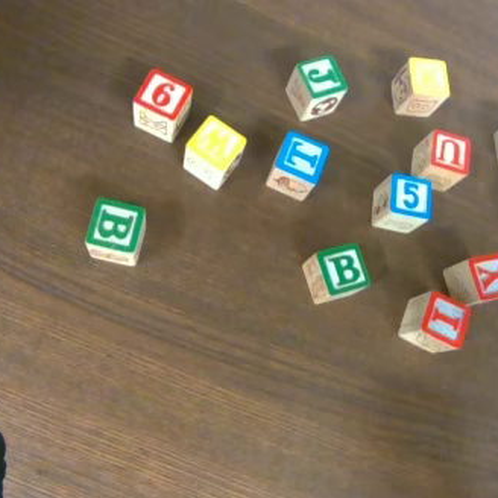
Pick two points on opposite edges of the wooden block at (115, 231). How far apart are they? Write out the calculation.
Physical size: about 3.3 cm
Edge pixels: (90, 226), (143, 238)
Size in the image = sqrt((143 - 90)^2 + (238 - 226)^2) = 54 px
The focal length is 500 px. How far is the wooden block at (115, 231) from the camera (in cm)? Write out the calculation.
Depth = focal length * physical size / size in the image = 500 * 3.3 / 54 = 30.6 cm
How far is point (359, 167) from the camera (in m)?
0.374
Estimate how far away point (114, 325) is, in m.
0.314
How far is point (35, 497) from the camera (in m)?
0.283
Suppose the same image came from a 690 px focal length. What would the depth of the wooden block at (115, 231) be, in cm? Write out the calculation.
Depth = focal length * physical size / size in the image = 690 * 3.3 / 54 = 42.2 cm
